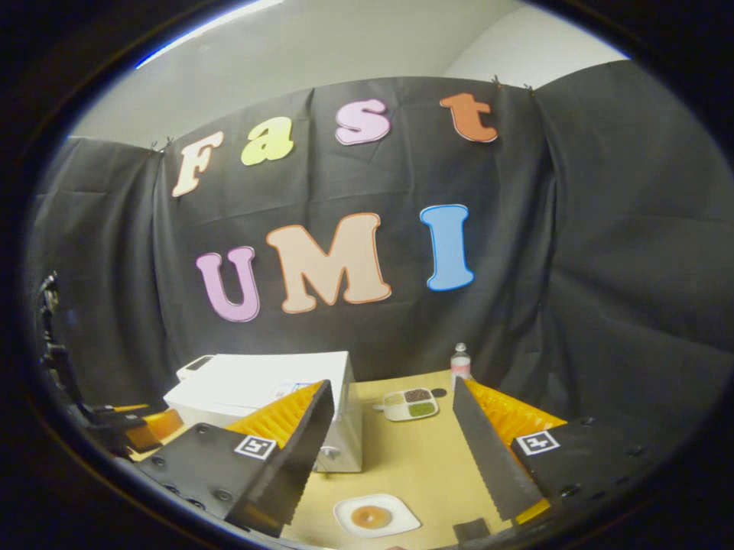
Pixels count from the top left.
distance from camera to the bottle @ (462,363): 64.1 cm
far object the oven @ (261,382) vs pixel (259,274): pixel (259,274)
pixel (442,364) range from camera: 80.2 cm
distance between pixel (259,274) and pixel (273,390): 48.0 cm
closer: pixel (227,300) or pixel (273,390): pixel (273,390)
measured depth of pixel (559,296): 68.9 cm
